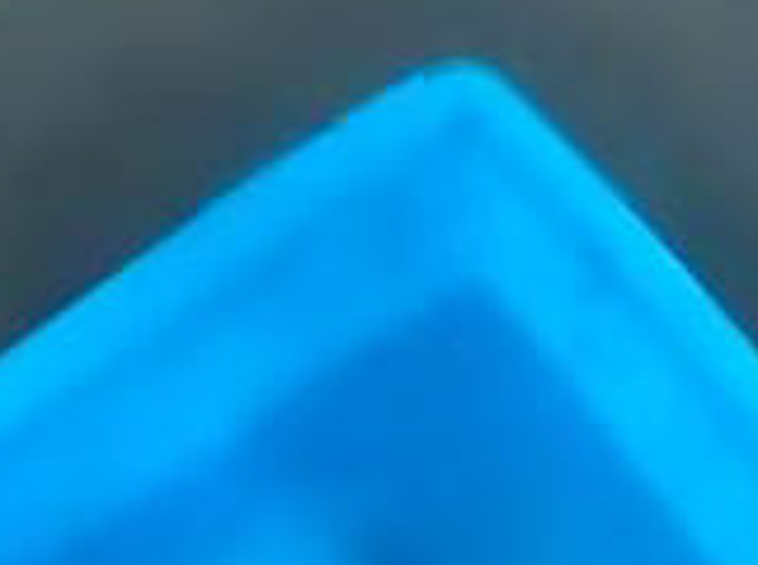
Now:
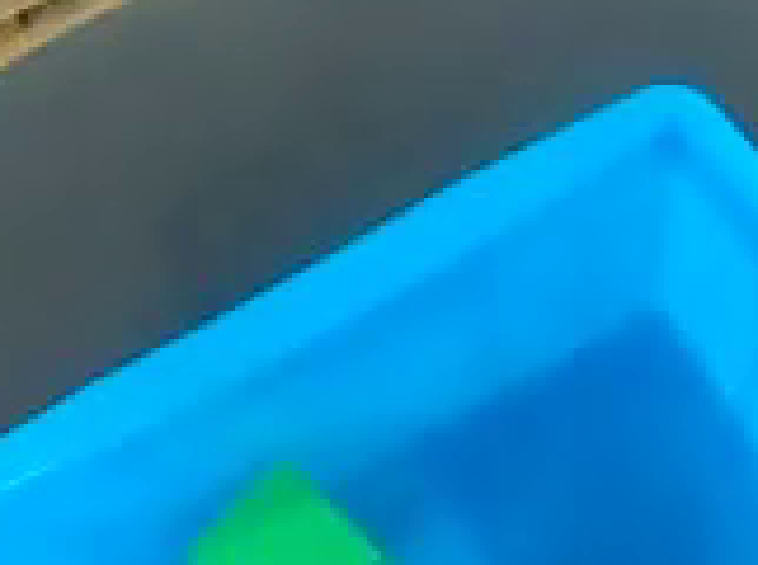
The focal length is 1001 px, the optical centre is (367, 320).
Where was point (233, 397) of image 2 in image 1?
[53, 421]
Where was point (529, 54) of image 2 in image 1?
[332, 21]
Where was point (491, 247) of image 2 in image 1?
[292, 246]
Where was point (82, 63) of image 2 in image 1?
out of view
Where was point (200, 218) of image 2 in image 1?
[16, 220]
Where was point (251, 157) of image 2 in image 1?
[62, 152]
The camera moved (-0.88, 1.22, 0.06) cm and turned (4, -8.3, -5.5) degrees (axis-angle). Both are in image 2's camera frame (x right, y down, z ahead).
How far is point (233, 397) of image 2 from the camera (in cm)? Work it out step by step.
Match in image 1: (53, 421)
Lens distortion: too large to triangulate
Depth by eye: about 17.5 cm
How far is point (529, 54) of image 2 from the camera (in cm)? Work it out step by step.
Match in image 1: (332, 21)
Lens distortion: too large to triangulate
Depth by eye: about 27.5 cm
